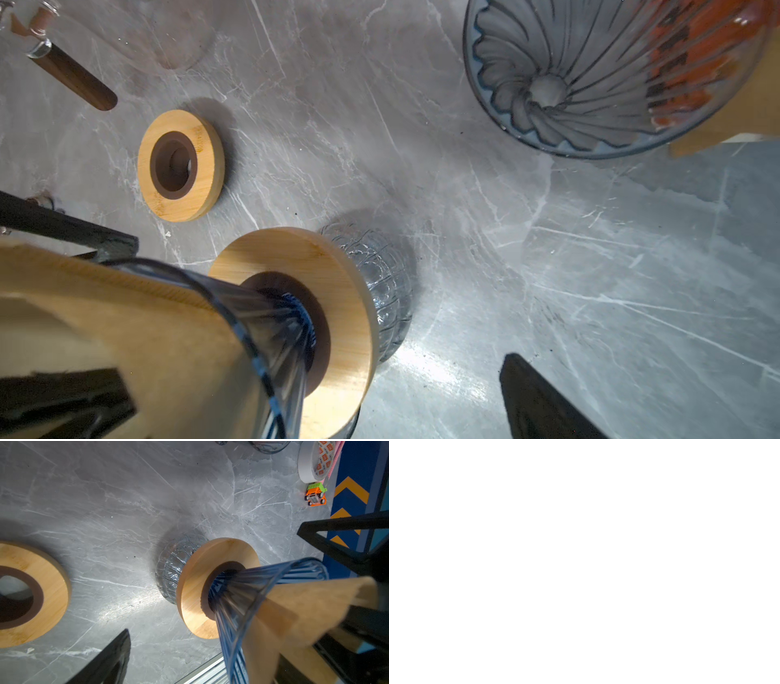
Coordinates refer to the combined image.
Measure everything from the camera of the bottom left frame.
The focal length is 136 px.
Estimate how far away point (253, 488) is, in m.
0.260
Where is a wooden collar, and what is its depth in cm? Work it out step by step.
Location: (195, 584)
Endpoints: (187, 626), (237, 539)
Apparent size = sqrt((237 - 187)**2 + (626 - 539)**2) = 100 px
True size ~ 8.9 cm
Distance = focal length * true size / apparent size = 136 * 8.9 / 100 = 12.1 cm
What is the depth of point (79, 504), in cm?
15.6
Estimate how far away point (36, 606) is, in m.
0.139
